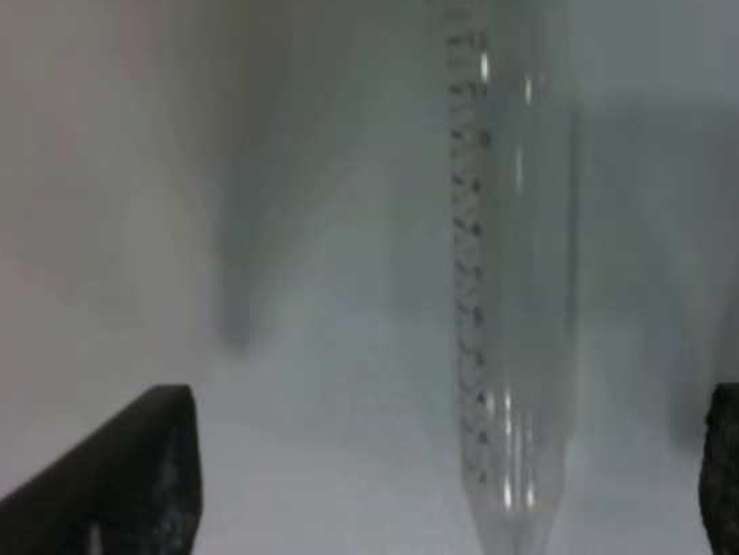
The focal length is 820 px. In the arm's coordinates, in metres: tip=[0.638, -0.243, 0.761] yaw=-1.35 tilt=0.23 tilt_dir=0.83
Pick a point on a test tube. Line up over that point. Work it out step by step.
Test tube: pixel (507, 246)
Going straight down, the gripper lands at: (447, 404)
Error right in the picture ≈ 0.009 m
Error up in the picture ≈ 0.027 m
Picture right, in the arm's axes = (cos(yaw), sin(yaw)) = (cos(-1.35), sin(-1.35)) = (0.219, -0.976)
Picture up, in the arm's axes = (-sin(yaw), cos(yaw)) = (0.976, 0.219)
Move = error right × picture right + error up × picture up = 0.009 × (0.219, -0.976) + 0.027 × (0.976, 0.219) = (0.028, -0.003) m
Target = tip + move = (0.638, -0.243) + (0.028, -0.003) = (0.666, -0.246) m
Length of the move = √(0.028² + (-0.003)²) = 0.028 m
Already lined up (within 0.02 m)? 0.028 ≥ 0.02, so no
